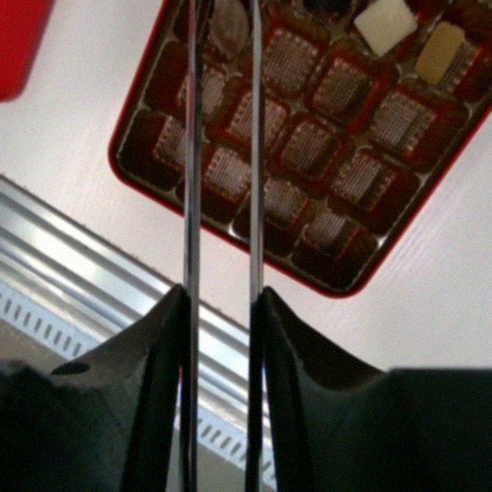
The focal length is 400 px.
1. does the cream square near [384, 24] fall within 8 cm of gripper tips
no
